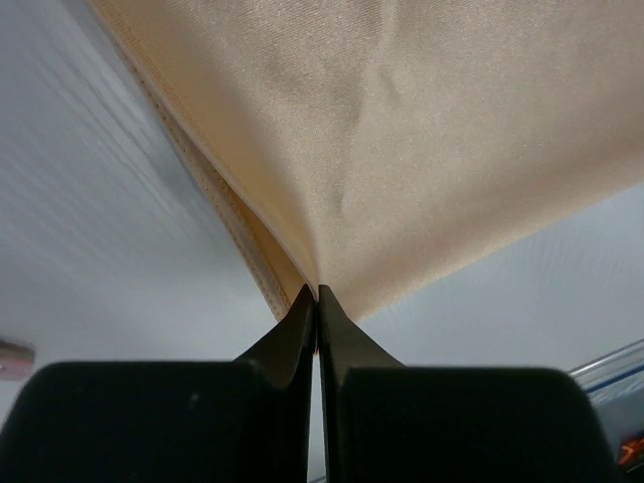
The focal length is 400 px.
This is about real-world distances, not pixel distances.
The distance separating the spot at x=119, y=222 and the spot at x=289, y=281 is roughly 6.5 cm.
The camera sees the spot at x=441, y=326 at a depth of 23.4 cm.
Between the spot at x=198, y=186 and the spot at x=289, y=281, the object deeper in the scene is the spot at x=289, y=281.
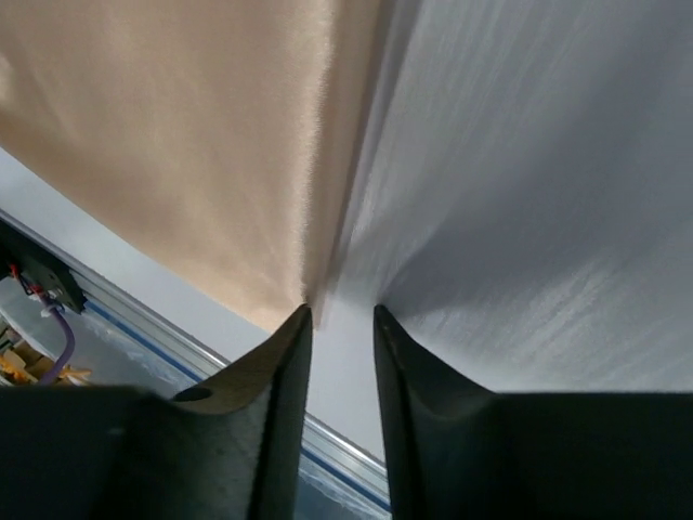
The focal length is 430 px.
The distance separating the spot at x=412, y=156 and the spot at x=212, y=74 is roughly 5.9 cm.
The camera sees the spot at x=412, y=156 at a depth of 9.8 cm.
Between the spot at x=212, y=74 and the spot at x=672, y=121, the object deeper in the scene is the spot at x=212, y=74.
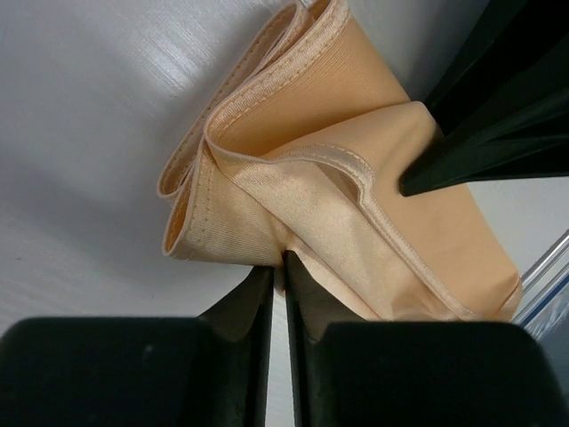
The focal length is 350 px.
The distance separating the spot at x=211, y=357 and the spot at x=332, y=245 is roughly 10.3 cm.
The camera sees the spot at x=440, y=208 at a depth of 17.3 cm.
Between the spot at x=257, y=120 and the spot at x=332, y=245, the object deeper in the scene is the spot at x=332, y=245.
